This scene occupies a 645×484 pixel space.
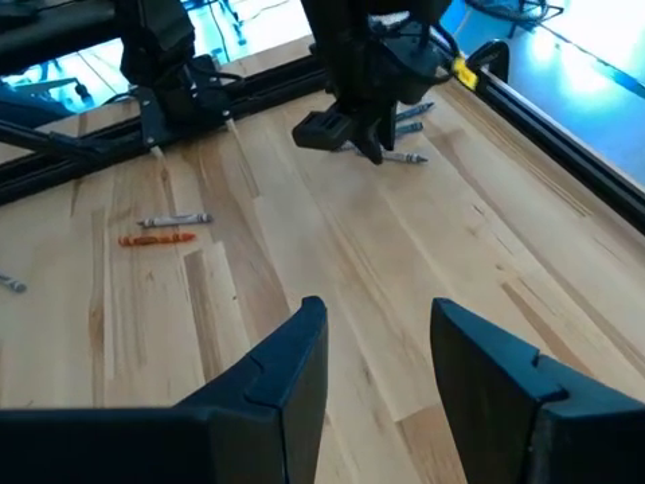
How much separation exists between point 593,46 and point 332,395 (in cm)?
244.5

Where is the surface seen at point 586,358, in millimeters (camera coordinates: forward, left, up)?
(320, -201, -89)

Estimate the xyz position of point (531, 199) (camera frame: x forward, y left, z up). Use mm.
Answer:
(430, -212, 43)

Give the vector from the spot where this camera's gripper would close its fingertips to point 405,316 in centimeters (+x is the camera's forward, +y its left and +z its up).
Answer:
(26.7, -5.6, -4.6)

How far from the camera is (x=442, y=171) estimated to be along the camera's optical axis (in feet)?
1.579

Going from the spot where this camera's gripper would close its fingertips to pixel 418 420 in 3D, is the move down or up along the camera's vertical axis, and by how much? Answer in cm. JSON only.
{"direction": "down", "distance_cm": 11.3}

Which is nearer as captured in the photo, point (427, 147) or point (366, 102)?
point (366, 102)

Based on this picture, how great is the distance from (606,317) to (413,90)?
25.6 centimetres

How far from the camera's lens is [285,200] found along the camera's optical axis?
0.501 metres

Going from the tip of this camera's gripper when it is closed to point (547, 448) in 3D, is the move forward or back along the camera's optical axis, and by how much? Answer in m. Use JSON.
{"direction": "back", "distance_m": 0.053}

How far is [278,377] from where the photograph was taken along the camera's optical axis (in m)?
0.066

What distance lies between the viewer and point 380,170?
0.503 m

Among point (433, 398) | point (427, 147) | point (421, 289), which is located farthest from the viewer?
point (427, 147)

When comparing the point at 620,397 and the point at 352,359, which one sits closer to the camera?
the point at 620,397

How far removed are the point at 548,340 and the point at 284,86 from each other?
1.600 ft

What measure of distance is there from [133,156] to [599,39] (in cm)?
239.7

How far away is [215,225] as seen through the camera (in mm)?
497

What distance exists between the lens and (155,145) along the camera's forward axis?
60.0 centimetres

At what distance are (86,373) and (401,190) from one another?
35.5 cm

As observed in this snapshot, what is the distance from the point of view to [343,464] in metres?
0.310

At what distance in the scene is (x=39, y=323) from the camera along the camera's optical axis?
45.5 centimetres

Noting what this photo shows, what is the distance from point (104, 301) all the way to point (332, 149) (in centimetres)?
28.0

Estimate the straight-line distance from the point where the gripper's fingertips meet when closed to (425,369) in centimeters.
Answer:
25.7

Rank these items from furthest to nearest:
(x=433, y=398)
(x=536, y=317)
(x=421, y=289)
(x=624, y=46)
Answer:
(x=624, y=46) → (x=421, y=289) → (x=536, y=317) → (x=433, y=398)

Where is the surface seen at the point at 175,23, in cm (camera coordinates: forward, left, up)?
(52.2, 17.4, 25.8)

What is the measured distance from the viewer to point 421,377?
33.8cm
